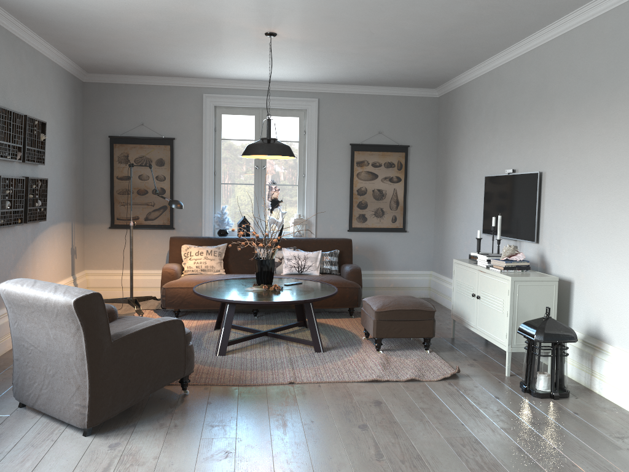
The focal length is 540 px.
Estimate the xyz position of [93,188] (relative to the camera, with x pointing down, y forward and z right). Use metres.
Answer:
(-0.54, 6.70, -2.72)

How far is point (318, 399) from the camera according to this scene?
357 cm

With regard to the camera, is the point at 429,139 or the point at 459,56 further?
the point at 429,139

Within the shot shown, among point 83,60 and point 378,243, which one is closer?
point 83,60

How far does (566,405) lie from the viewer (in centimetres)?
356

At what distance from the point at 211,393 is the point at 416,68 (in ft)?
13.5

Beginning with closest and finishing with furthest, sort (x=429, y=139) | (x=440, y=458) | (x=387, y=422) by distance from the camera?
(x=440, y=458) → (x=387, y=422) → (x=429, y=139)

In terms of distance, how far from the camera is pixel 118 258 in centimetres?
679

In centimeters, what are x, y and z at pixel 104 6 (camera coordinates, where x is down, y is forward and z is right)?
(-172, 415, -160)

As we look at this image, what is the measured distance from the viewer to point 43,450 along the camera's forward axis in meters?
2.80

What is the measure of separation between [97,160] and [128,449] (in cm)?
467

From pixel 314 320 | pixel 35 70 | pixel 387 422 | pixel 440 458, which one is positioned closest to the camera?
pixel 440 458

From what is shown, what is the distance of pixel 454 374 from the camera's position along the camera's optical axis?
13.6ft

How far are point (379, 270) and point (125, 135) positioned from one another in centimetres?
365

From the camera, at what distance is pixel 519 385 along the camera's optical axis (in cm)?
388

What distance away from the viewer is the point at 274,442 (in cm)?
294

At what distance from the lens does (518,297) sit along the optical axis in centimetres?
407

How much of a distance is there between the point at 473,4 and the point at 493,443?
9.77 feet

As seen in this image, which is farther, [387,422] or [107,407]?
[387,422]

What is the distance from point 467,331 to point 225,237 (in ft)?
9.49

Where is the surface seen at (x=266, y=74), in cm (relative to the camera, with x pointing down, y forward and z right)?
(-185, 640, -56)

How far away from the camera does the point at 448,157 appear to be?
6.76 m

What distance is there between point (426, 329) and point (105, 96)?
4.74m
